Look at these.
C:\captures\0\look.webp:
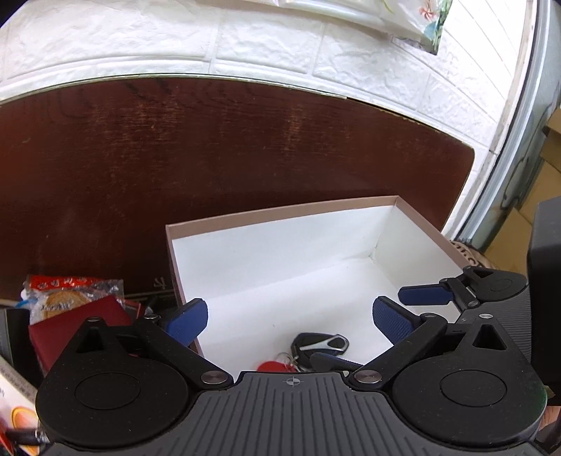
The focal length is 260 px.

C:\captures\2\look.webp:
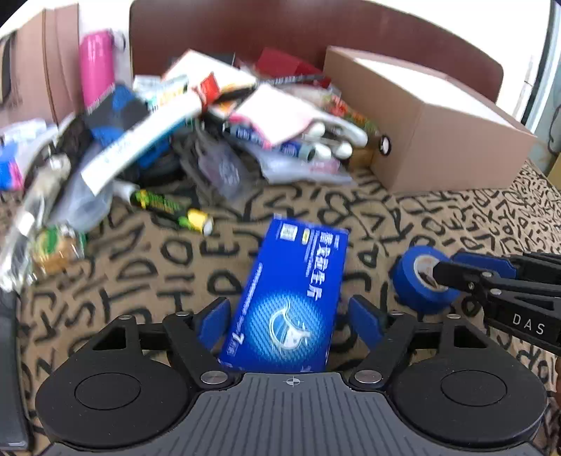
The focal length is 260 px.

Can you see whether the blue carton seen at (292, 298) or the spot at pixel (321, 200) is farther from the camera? The spot at pixel (321, 200)
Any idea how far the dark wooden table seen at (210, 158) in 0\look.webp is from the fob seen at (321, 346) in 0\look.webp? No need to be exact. 9 inches
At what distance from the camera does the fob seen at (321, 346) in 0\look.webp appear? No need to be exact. 11 inches
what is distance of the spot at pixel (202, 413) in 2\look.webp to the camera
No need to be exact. 2 inches
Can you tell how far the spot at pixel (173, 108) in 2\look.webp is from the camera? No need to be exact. 8 inches
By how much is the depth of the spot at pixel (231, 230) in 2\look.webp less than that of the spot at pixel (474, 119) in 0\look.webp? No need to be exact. 8 inches
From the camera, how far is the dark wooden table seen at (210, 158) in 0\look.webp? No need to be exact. 8 inches
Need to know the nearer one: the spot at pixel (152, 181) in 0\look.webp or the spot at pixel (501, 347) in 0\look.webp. The spot at pixel (501, 347) in 0\look.webp
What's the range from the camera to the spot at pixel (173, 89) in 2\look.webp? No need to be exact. 9 inches
